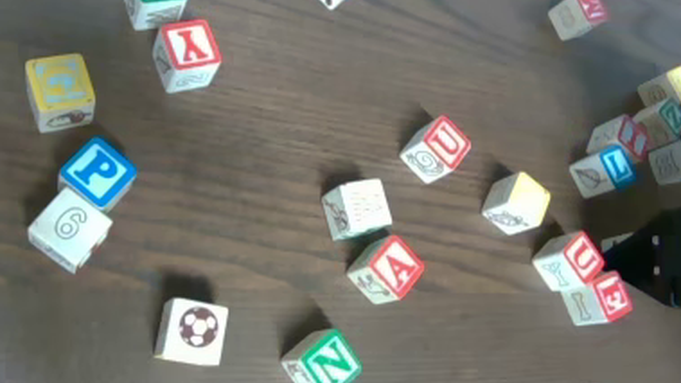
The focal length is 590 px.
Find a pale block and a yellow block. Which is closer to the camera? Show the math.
Pale block: pixel (518, 198), depth ≈ 40.7 cm
Yellow block: pixel (58, 81), depth ≈ 31.1 cm
Compare the depths: 31.1 < 40.7
Closer to the camera: yellow block
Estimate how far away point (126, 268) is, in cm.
32.9
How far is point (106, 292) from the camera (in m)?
0.32
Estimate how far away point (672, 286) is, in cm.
37.9
